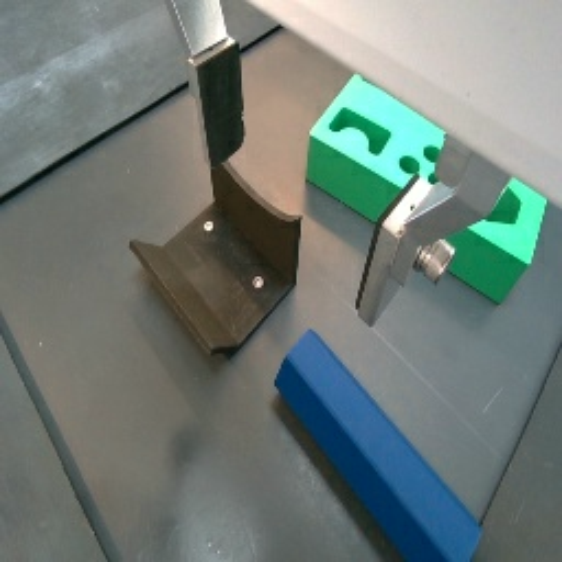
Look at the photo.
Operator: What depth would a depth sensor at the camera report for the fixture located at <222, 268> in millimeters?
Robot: 342
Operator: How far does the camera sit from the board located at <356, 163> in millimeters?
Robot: 353
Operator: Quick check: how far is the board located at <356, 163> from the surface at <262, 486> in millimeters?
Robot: 247
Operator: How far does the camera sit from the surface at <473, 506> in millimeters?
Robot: 258
